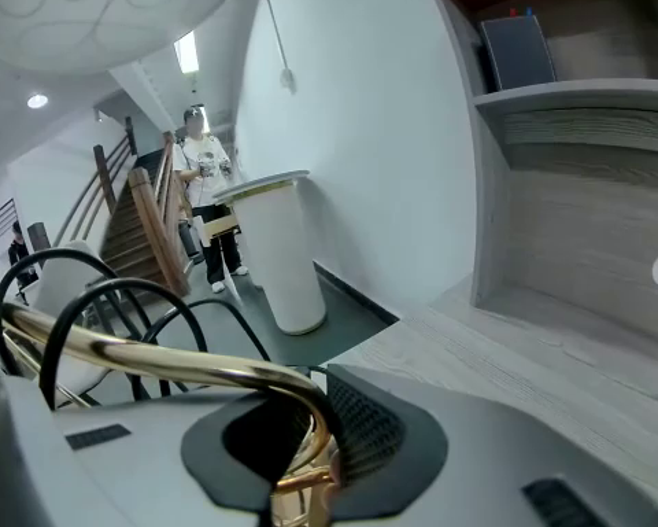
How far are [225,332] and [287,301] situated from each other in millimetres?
545

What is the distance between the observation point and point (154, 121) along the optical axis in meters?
2.187

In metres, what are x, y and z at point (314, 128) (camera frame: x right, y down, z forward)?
(-0.066, -0.676, 0.931)

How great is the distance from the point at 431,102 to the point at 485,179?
0.299 metres

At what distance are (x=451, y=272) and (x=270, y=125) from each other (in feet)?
5.643

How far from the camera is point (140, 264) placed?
6.532 ft

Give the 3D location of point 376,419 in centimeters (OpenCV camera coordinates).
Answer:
(1.9, 5.9, 6.7)

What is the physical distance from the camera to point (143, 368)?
58mm

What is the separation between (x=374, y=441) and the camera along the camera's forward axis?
65mm

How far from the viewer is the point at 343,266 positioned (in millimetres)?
1186

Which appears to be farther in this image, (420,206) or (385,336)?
(420,206)

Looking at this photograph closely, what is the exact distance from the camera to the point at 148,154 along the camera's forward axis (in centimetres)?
347.7

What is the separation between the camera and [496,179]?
0.273 meters

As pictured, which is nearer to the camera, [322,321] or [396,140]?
[396,140]

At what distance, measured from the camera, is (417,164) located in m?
0.521

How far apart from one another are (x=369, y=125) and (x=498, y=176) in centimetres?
48.7

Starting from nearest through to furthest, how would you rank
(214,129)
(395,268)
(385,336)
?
(385,336)
(395,268)
(214,129)

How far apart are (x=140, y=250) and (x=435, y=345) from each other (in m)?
3.237

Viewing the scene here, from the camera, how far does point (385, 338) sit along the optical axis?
320 mm

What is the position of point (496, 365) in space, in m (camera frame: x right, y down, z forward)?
(0.225, 0.134, 0.218)

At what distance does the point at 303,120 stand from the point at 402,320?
1118mm

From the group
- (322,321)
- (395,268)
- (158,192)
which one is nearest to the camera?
(395,268)

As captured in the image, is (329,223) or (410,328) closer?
(410,328)
